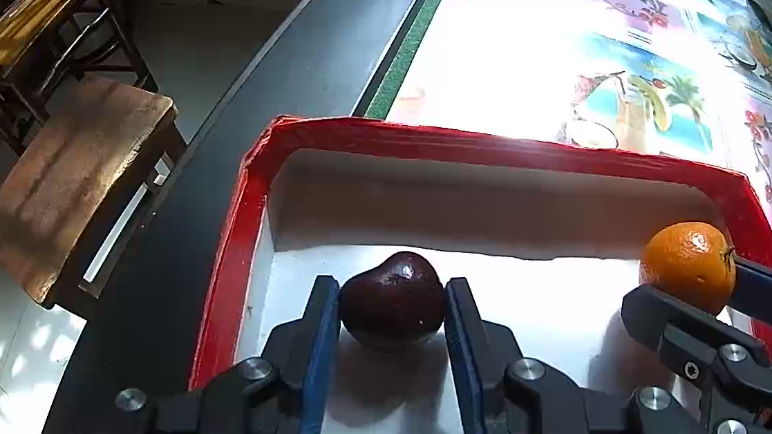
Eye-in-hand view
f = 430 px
[request] Please say whether the dark red fruit at (392, 299) is narrow enough for gripper fingers that open to 10 mm.
[reply] no
[request] Measured from the camera's view, what's the offset of the red-rimmed tray at (534, 150) from the dark red fruit at (392, 299) in left/right, up/down and forward/back?
[reply] right 49 mm / up 43 mm / forward 30 mm
